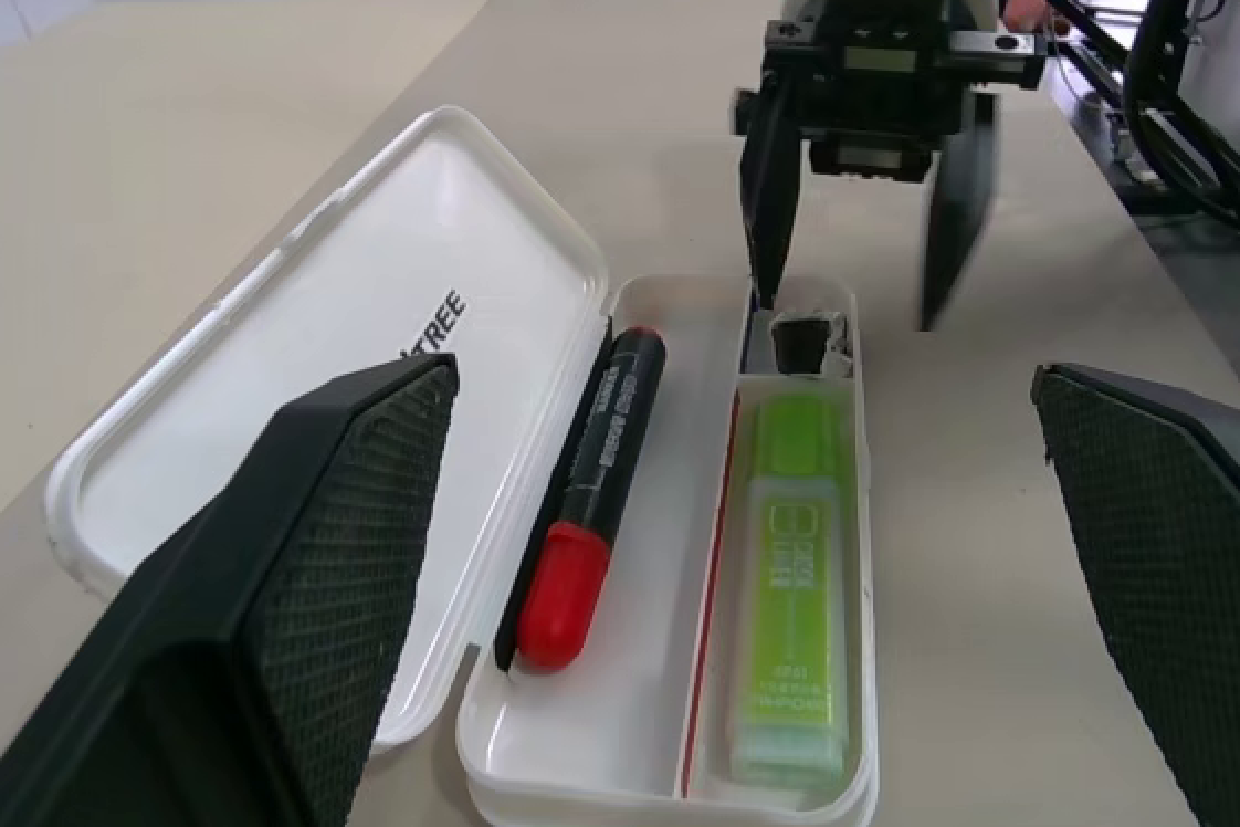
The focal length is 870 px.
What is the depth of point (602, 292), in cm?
30.7
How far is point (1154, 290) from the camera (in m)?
0.31
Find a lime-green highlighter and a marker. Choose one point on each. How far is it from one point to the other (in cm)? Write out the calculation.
Lime-green highlighter: at (790, 651), depth ≈ 19.7 cm
Marker: at (569, 573), depth ≈ 21.0 cm
Difference in the image plane ≈ 5.4 cm
Depth difference = 21.0 − 19.7 = 1.3 cm
Distance = √(difference in the image plane² + depth difference²) = √(5.4² + 1.3²) = 5.6 cm
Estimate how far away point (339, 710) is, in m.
0.07
